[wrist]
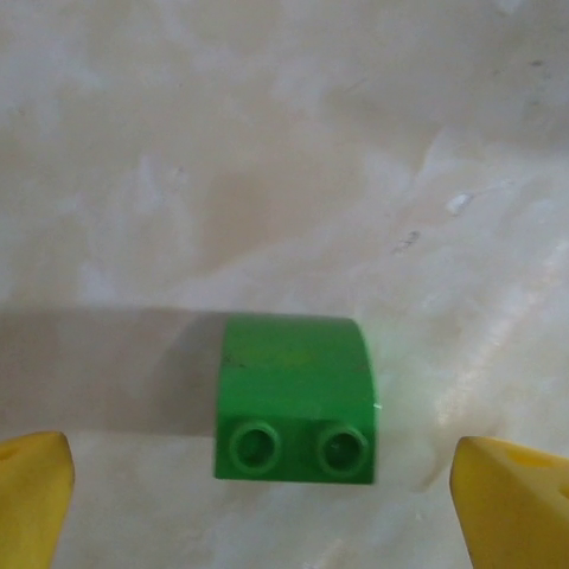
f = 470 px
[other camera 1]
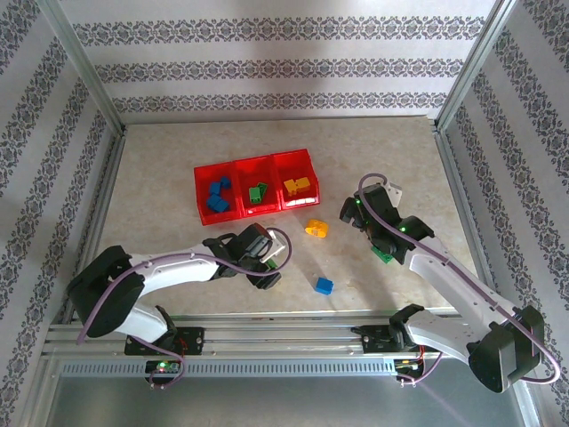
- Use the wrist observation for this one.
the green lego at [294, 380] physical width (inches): 1.2
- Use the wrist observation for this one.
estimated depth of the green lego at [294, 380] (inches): 3.7
